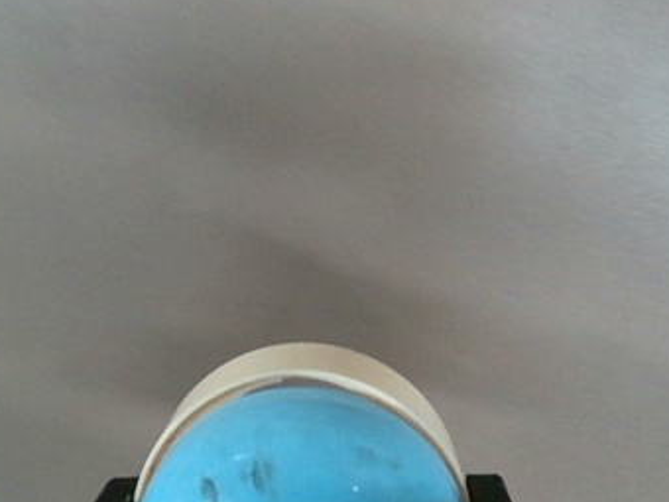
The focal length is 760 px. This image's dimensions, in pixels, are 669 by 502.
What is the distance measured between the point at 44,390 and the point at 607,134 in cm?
20.6

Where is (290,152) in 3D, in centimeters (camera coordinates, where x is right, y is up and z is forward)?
(-1.4, 3.1, 23.8)

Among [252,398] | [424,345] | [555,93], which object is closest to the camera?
[252,398]

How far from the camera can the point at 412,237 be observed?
0.237 meters

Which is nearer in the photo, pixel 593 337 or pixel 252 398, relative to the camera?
pixel 252 398

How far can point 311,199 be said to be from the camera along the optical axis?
240 mm

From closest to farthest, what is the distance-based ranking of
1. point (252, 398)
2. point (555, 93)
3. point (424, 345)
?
point (252, 398) < point (555, 93) < point (424, 345)

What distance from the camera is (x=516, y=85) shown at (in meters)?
0.222

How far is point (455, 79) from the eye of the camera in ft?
0.737

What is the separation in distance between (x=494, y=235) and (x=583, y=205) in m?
0.028

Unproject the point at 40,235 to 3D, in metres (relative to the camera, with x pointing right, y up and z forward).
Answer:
(-0.099, 0.005, 0.259)

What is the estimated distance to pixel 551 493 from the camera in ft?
0.800

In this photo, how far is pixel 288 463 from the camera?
0.388 ft

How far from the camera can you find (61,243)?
258 mm

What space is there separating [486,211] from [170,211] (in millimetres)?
101

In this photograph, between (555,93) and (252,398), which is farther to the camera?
(555,93)

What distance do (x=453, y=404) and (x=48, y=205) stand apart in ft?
0.489

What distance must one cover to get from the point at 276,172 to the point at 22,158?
87 mm

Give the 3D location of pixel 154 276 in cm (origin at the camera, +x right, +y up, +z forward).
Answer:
(-5.9, -0.8, 25.5)

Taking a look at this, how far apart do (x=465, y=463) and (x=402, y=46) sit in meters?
0.134

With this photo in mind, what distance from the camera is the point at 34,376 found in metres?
0.270

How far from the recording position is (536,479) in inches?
9.60
